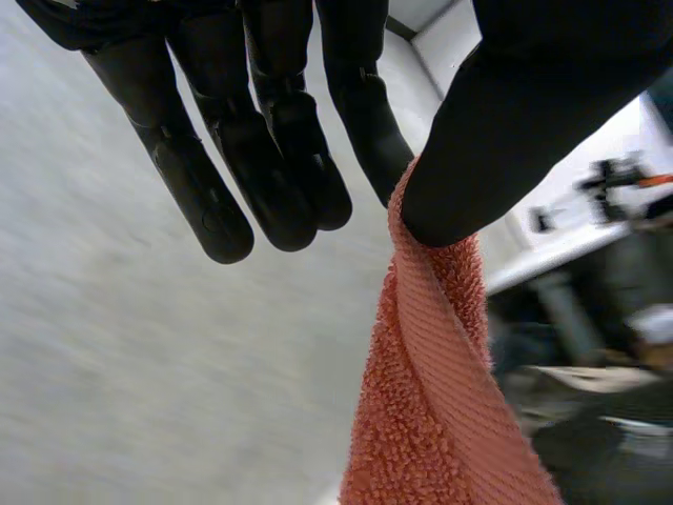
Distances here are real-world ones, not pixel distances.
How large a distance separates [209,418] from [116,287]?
0.27m

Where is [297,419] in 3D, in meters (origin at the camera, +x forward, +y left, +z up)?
(0.836, 0.082, -0.332)

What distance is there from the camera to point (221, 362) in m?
0.77

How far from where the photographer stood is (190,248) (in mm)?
821

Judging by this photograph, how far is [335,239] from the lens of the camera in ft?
3.87

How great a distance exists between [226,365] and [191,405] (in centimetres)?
9.8

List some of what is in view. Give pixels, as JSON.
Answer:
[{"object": "orange towel", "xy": [443, 401]}]

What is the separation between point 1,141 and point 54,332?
0.33 metres

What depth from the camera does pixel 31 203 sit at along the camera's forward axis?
0.65 m

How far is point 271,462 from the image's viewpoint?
0.76 meters

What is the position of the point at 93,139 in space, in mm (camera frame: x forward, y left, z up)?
(769, 459, 219)

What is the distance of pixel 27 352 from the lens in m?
0.56

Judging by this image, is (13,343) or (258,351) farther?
(258,351)

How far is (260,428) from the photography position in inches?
30.26

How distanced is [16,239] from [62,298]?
10.9 centimetres

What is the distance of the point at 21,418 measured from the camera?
0.53m
